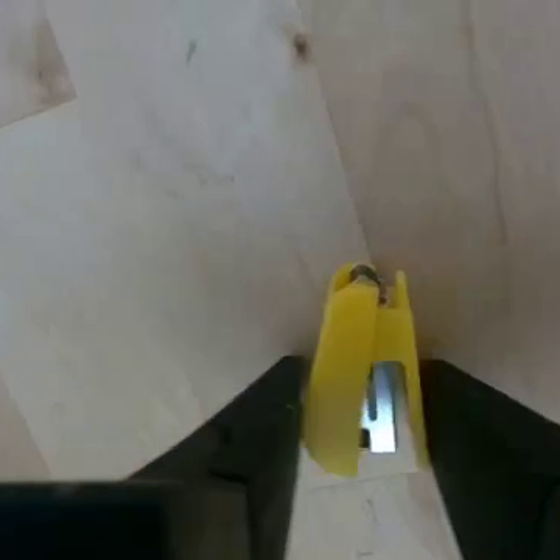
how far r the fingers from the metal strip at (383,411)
19 mm
